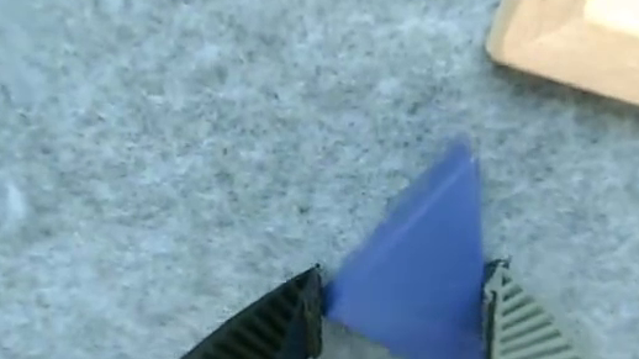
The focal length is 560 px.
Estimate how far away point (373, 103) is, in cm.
10.1
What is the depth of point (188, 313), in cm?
12.9
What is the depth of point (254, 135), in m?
0.105
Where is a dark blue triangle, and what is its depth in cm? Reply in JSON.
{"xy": [406, 290], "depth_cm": 11.3}
